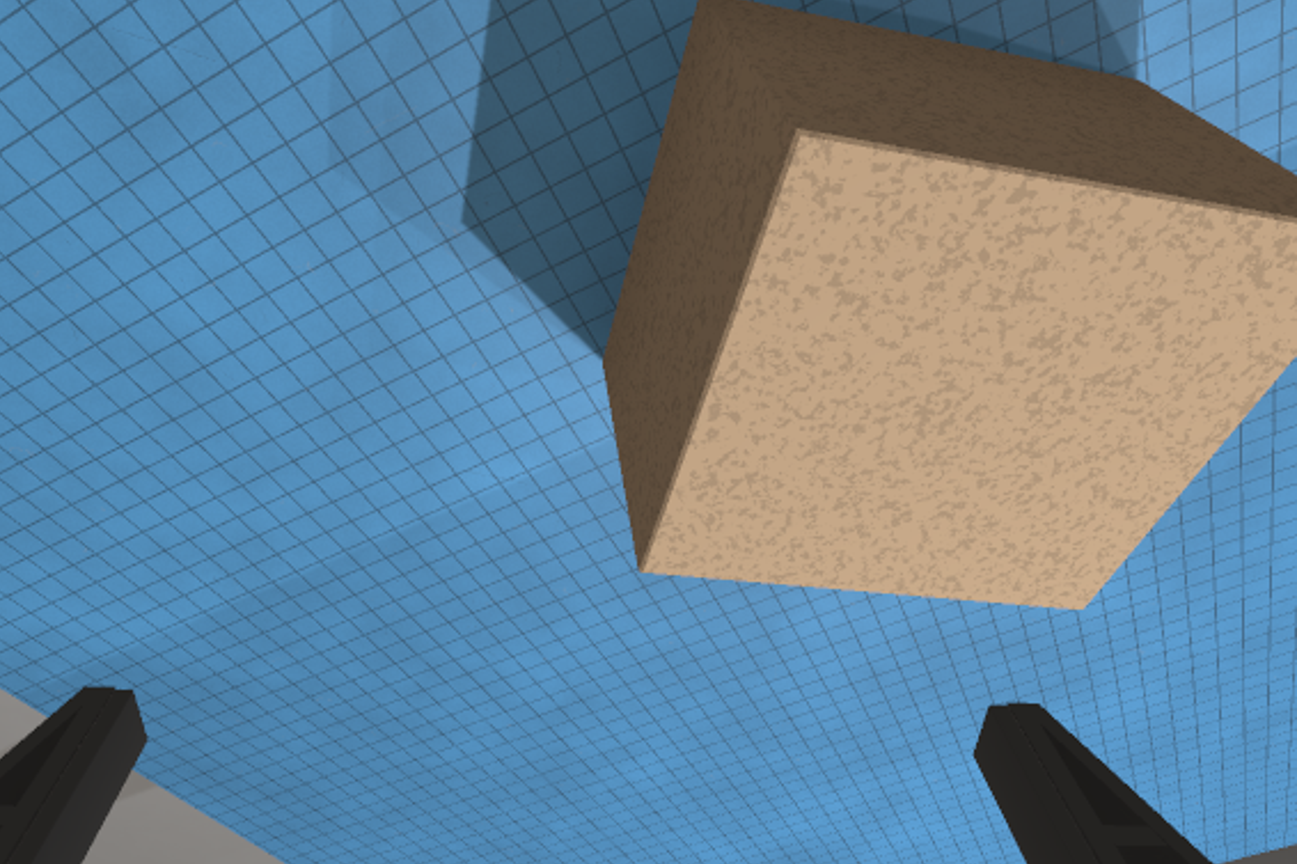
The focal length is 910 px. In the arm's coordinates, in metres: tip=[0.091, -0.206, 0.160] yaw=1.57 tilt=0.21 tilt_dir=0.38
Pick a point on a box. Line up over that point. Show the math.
Box: at (933, 312)
Going straight down, the gripper lands at: (519, 163)
Error right in the picture ~ 0.078 m
Error up in the picture ~ 0.006 m (measured in the arm's xy plane; from this camera angle, the point appears below the landing spot)
Picture right, in the arm's axes = (cos(yaw), sin(yaw)) = (cos(1.57), sin(1.57)) = (0.001, 1.000)
Picture up, in the arm's axes = (-sin(yaw), cos(yaw)) = (-1.000, 0.001)
Move = error right * picture right + error up * picture up = 0.078 * (0.001, 1.000) + 0.006 * (-1.000, 0.001) = (-0.006, 0.078) m
New position = tip + move = (0.091, -0.206) + (-0.006, 0.078) = (0.085, -0.128) m
Length of the move = sqrt((-0.006)**2 + 0.078**2) = 0.078 m
Already lined up (within 0.02 m)? 0.078 >= 0.02, so no
